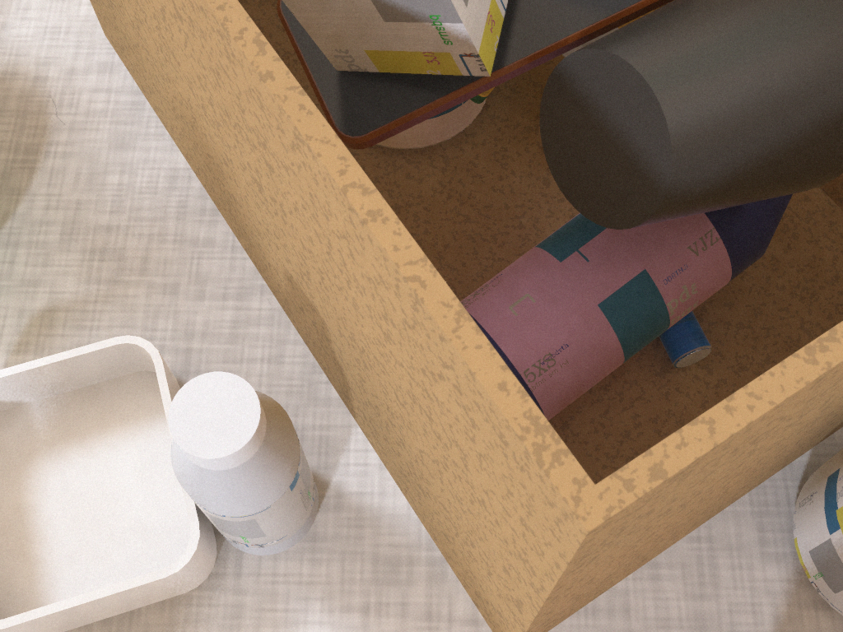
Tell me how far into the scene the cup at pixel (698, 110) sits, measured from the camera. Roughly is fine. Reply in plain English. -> Depth: 30cm.
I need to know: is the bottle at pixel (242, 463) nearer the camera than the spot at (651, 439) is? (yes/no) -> Yes
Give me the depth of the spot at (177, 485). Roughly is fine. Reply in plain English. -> About 43cm.
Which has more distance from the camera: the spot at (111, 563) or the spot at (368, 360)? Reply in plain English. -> The farther one is the spot at (111, 563).
